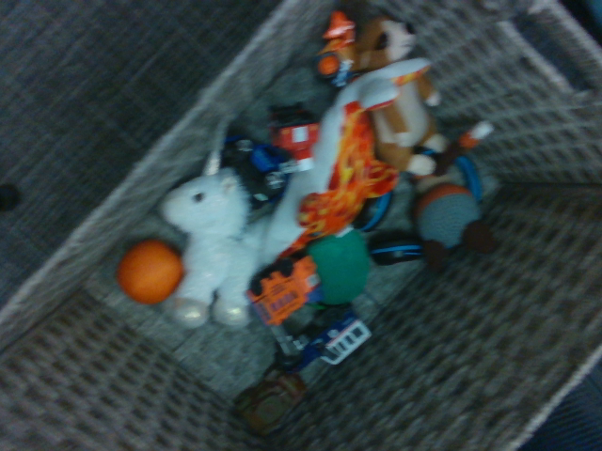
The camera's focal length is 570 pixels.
[request] How far away from the viewer does the spot at (275, 376) sit? Tell me briefly.
[reply] Approximately 72.1 cm.
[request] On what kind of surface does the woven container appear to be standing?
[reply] It appears to be standing on a dark grey floor with a textured, carpet-like look.
[request] Depth reading at the spot at (166, 258)? Answer in a sentence.
[reply] The camera is 64.0 cm from the spot at (166, 258).
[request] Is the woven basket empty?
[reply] No, the basket contains several toys.
[request] What's the as-the-crow-flies distance from the toy car at (282, 293) to the spot at (277, 235)? Answer in a sentence.
[reply] It comes to 6.4 cm.
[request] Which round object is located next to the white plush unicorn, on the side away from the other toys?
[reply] An orange ball
[request] Can you tell if the toy car at (282, 293) is more than 35 cm away from the camera?
[reply] Yep.
